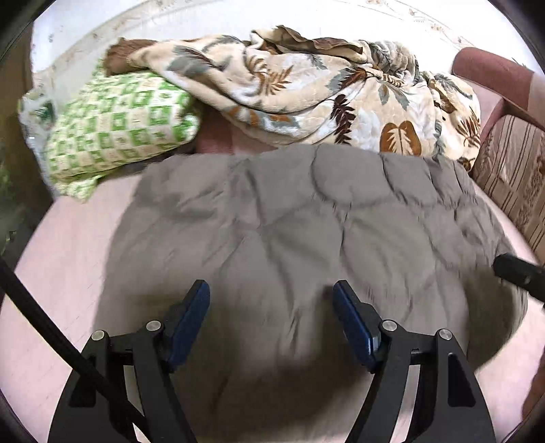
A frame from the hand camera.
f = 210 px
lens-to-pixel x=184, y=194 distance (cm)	19.4
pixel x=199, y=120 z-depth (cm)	37.9
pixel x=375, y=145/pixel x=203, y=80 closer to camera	pixel x=203, y=80
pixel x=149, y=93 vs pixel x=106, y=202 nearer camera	pixel x=149, y=93
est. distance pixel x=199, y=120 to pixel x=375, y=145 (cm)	38.1
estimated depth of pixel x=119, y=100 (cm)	27.2
